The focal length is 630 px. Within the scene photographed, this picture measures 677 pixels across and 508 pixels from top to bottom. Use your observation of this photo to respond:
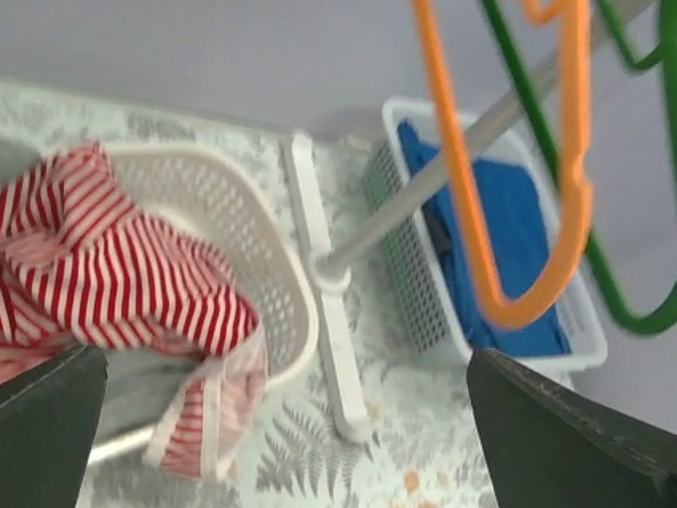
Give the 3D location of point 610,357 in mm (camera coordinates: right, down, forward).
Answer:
(381, 146, 900)

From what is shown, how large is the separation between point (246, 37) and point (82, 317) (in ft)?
1.229

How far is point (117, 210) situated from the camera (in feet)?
1.531

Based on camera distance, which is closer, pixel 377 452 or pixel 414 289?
pixel 377 452

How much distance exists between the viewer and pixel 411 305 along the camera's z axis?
0.721 metres

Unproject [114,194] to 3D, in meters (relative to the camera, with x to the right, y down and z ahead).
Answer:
(-0.173, -0.046, 0.473)

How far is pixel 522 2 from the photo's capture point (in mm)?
671

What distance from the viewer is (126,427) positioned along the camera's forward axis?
430mm

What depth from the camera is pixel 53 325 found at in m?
0.420

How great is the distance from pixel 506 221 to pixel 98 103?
1.677 feet

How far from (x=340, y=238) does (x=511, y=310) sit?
472 millimetres

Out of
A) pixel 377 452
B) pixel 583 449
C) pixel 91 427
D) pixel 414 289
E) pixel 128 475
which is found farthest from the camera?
pixel 414 289

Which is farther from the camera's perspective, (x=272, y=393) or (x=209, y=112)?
(x=209, y=112)

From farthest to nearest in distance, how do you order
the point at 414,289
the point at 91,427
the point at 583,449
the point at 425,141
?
1. the point at 425,141
2. the point at 414,289
3. the point at 91,427
4. the point at 583,449

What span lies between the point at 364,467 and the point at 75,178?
0.389 meters

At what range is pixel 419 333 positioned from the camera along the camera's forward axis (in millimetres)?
711

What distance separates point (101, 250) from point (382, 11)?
42.1 cm

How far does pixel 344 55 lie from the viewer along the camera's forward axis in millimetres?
729

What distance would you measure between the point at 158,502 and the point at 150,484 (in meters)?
0.015

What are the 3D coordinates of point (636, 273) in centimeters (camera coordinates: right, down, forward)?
(40.7, 2.9, 88.7)

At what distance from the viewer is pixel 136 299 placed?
16.94 inches

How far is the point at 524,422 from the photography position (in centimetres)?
11.8
